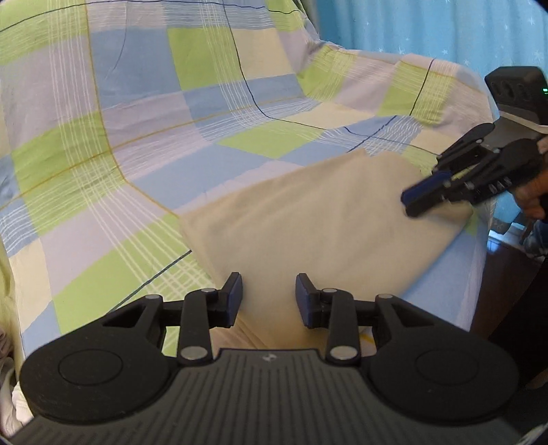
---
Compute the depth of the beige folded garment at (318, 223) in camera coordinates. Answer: Estimated at 208 millimetres.
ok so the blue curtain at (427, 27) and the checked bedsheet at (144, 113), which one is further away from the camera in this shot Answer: I'd go with the blue curtain.
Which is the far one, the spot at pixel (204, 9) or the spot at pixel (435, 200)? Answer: The spot at pixel (204, 9) is the more distant one.
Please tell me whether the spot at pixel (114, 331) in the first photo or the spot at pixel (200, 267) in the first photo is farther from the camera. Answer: the spot at pixel (200, 267) in the first photo
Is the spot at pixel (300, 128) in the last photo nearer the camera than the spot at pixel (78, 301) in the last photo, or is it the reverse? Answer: That's the spot at pixel (78, 301) in the last photo.
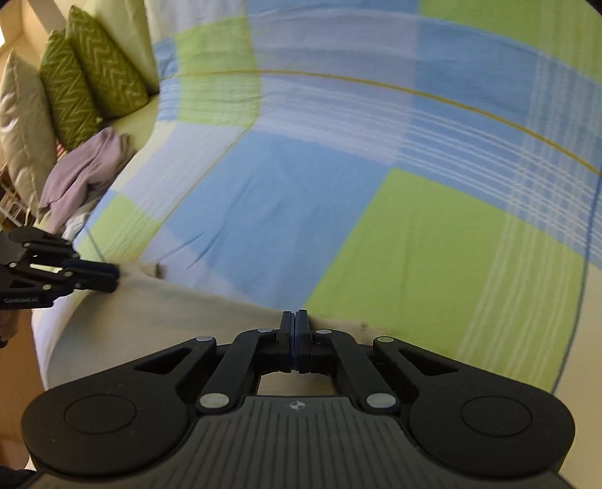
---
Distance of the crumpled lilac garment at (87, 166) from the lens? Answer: Maybe 420 millimetres.
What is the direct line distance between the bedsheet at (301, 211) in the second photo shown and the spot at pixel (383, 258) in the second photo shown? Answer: 74 millimetres
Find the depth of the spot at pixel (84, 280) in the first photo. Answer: 199 millimetres, roughly.
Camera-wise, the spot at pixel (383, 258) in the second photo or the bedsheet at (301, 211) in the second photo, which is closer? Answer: It looks like the spot at pixel (383, 258) in the second photo is nearer.
